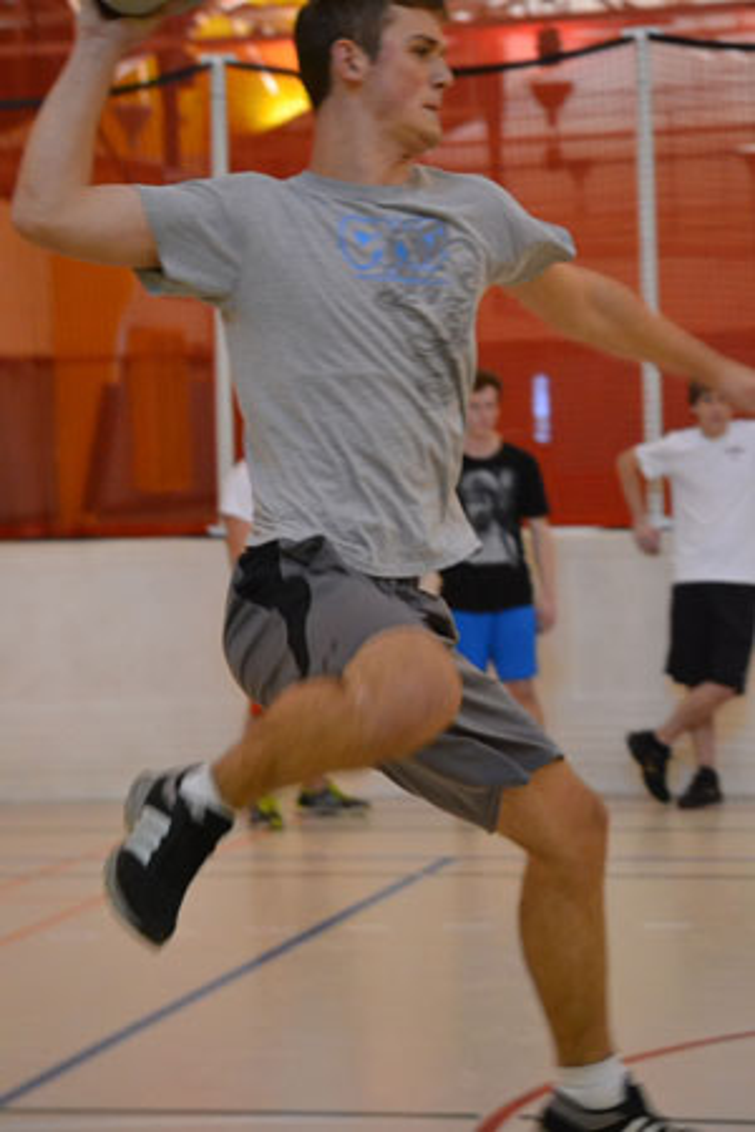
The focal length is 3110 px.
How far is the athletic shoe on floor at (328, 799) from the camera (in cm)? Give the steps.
Opposite edges: (298, 807), (367, 800)
Real size ≈ 32.2 cm
Size in the image = sqrt((367 - 298)^2 + (807 - 800)^2) = 69 px
Distance = focal length * real size / size in the image = 3110 * 32.2 / 69 = 1451.3 cm
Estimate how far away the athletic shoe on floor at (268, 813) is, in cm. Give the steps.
Opposite edges: (248, 816), (282, 816)
Real size ≈ 14.6 cm
Size in the image = 282 - 248 = 34 px
Distance = focal length * real size / size in the image = 3110 * 14.6 / 34 = 1335.5 cm
